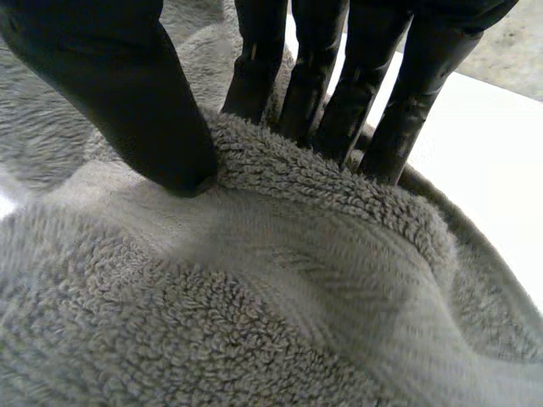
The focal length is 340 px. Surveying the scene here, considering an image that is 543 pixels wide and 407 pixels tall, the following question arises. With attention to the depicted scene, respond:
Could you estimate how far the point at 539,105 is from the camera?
492 millimetres

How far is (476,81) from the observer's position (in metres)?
0.536

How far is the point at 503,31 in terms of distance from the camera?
53.7 cm

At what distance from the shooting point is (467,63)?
0.579 m
